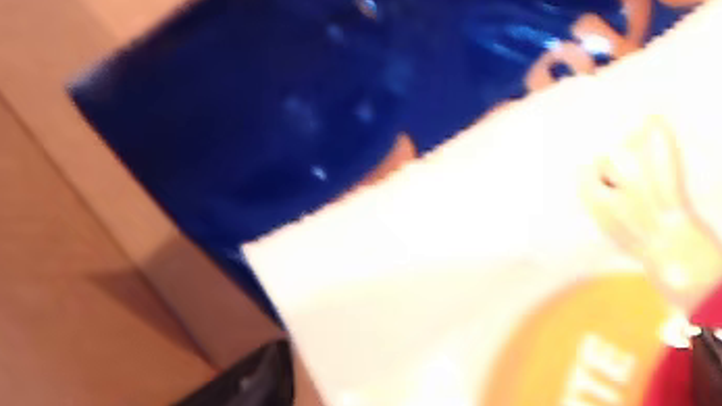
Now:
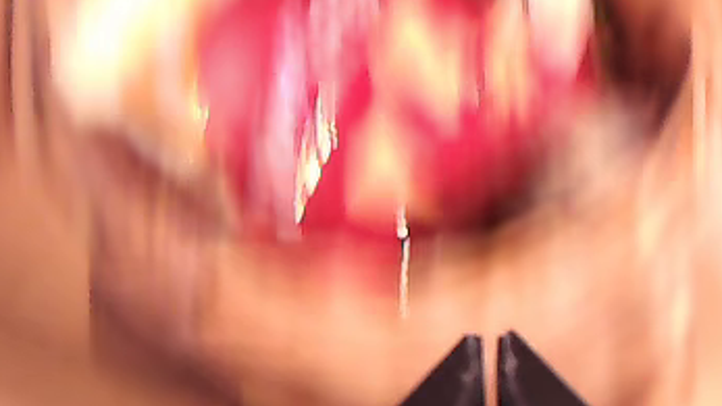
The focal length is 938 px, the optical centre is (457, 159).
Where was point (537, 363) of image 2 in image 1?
on the gripper
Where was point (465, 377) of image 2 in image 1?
on the gripper
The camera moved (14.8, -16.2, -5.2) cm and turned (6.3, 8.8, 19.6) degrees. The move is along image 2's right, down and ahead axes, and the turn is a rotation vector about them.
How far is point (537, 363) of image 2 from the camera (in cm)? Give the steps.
Same point in image 1: it moves with the camera, so can't triangulate
Estimated depth ≈ 12.0 cm
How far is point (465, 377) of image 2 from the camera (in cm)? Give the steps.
Same point in image 1: it moves with the camera, so can't triangulate
Estimated depth ≈ 11.5 cm
